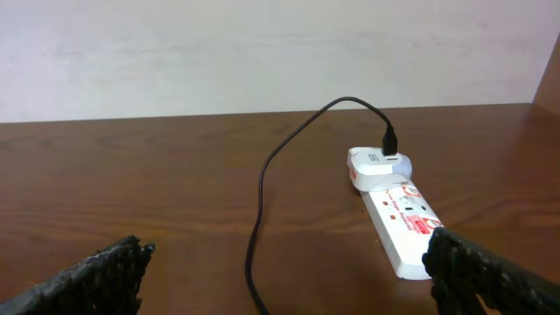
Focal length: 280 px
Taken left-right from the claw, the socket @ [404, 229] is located thirteen centimetres to the right.
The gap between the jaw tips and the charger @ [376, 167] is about twenty-six centimetres.
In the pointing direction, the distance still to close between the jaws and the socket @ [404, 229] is sixteen centimetres.
